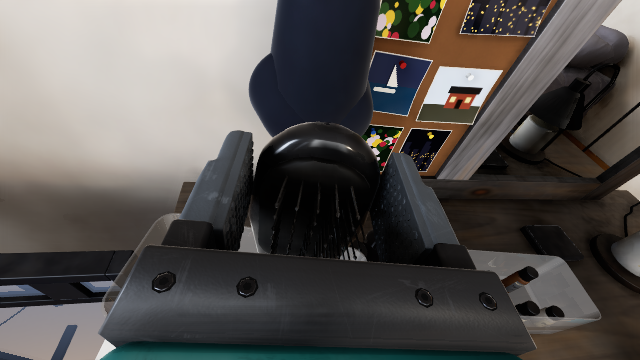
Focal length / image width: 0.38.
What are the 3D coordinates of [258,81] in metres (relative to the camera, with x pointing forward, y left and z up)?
(0.332, 0.079, 0.126)

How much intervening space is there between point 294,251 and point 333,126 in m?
0.083

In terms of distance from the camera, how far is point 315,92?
0.327m

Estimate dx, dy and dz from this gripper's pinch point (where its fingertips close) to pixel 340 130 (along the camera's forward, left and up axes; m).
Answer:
(-0.023, -0.010, 0.017)

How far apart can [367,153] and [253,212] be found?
2.80 inches

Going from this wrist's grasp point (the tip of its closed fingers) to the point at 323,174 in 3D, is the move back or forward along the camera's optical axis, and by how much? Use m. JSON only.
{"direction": "back", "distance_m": 0.021}

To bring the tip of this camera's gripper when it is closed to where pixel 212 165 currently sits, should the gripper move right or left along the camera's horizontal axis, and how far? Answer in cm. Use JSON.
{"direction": "left", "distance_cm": 3.8}

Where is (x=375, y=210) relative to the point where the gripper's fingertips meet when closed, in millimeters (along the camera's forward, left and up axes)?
(2, -30, -20)

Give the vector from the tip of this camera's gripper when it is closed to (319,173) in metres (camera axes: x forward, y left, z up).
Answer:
(-0.021, -0.001, -0.001)

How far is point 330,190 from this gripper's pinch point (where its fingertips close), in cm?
1.8

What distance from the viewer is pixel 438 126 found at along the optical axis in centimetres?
52.0

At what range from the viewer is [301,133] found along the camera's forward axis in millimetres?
106

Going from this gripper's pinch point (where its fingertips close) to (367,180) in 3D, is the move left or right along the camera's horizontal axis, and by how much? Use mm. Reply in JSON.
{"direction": "right", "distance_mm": 23}

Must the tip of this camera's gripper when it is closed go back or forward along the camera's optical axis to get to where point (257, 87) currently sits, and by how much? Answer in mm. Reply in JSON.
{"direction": "forward", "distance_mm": 205}

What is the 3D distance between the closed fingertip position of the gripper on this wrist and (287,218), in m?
0.028

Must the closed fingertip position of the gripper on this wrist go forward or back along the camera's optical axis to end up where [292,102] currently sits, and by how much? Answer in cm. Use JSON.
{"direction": "forward", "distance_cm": 21.0}

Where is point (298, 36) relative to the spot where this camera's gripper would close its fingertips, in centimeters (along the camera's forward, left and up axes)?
(15.7, 2.3, 15.5)

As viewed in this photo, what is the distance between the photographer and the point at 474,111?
1.627ft

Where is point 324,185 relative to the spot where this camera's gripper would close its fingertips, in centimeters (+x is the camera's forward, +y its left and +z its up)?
(-1.7, -0.3, -0.6)

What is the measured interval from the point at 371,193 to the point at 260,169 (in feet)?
0.179
